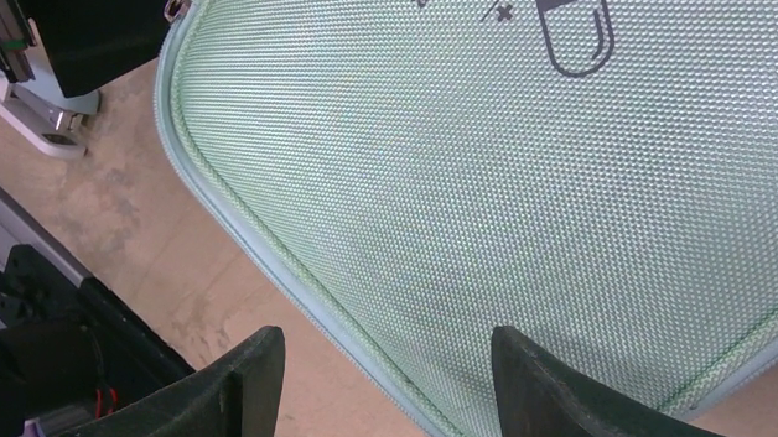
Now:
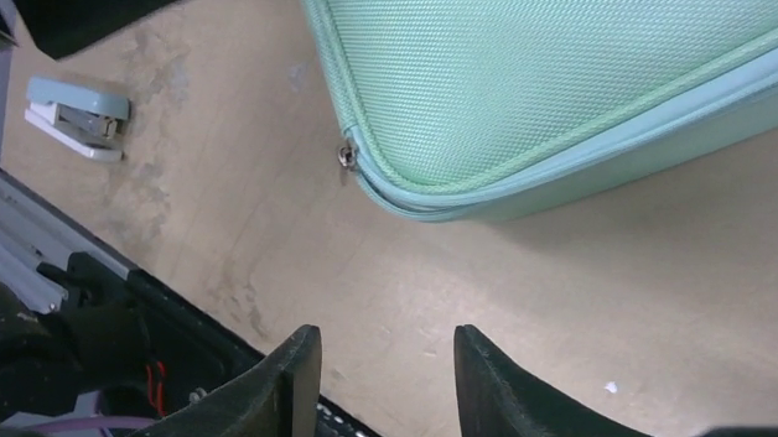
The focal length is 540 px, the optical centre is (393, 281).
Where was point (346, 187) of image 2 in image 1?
hidden
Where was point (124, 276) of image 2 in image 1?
[76, 283]
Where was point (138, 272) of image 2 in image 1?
[93, 282]
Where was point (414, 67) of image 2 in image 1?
[475, 257]
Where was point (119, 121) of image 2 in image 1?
[86, 116]
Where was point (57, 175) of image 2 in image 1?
[2, 148]
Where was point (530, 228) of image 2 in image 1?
hidden
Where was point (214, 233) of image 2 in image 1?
[188, 266]
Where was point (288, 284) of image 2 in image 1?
hidden
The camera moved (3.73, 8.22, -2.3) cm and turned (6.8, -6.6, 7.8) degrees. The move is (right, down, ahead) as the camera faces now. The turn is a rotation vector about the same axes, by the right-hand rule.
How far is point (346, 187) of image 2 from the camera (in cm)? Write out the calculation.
Same point in image 1: hidden, so can't triangulate
Depth ~ 32.1 cm
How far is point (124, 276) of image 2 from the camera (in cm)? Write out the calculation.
Same point in image 1: (76, 283)
Lens distortion: small
With the camera's turn undone = (76, 283) rotated by (-6.8, 6.6, -7.8) degrees = (159, 382)
Disparity in y = 382 - 276 = 106 px
Pixels from centre = 382 - 281 = 101 px
Depth = (focal length * move down - pixels from centre * move ahead) / disparity = (540 * 8.22 - 101 * (-2.3)) / 106 = (4438.8 - (-232.3)) / 106 = 4671.1 / 106 = 44.1 cm
